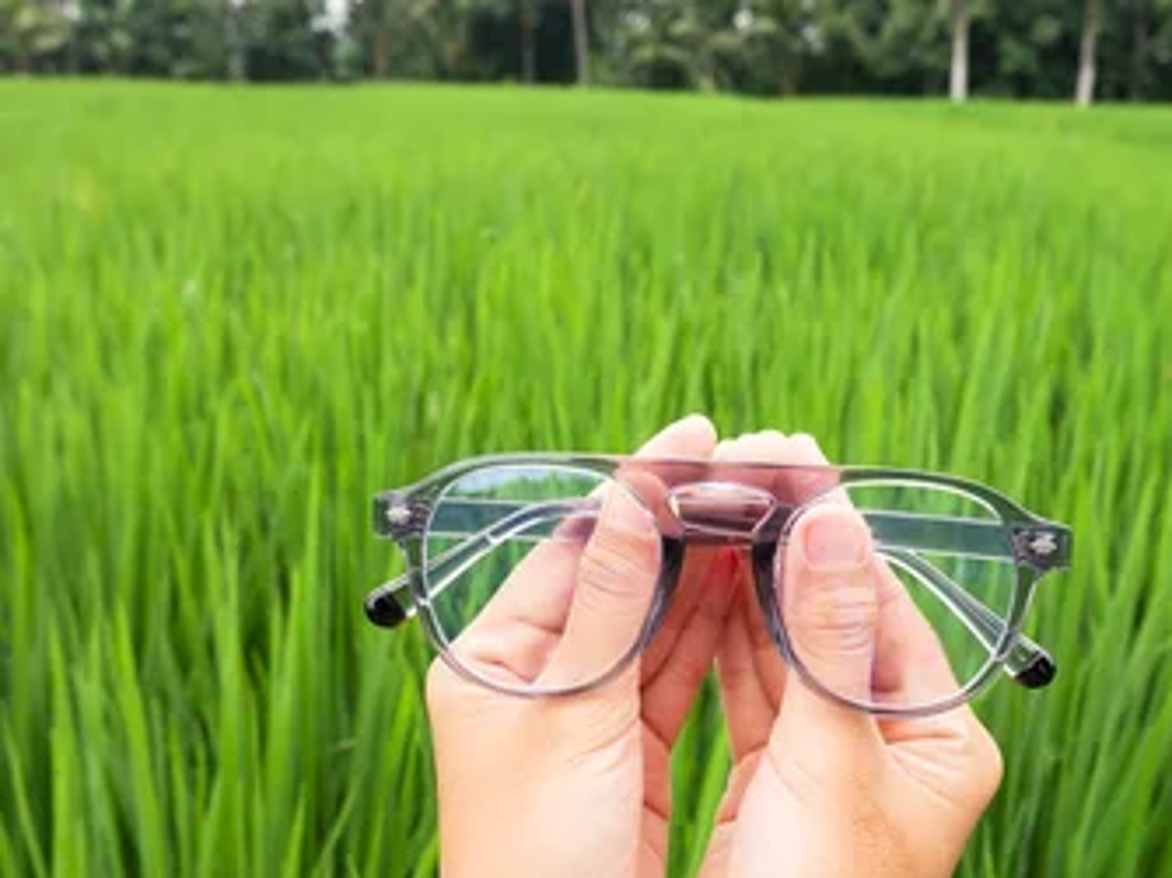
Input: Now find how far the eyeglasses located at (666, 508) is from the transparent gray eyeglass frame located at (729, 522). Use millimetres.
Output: The transparent gray eyeglass frame located at (729, 522) and the eyeglasses located at (666, 508) sit about 14 mm from each other.
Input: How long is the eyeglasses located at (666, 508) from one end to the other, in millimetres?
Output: The length of the eyeglasses located at (666, 508) is about 139 mm.
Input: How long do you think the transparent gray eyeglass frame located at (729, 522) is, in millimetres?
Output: The overall length of the transparent gray eyeglass frame located at (729, 522) works out to 141 mm.
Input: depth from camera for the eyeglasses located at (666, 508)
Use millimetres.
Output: Seen from the camera, the eyeglasses located at (666, 508) lies at a depth of 359 mm.
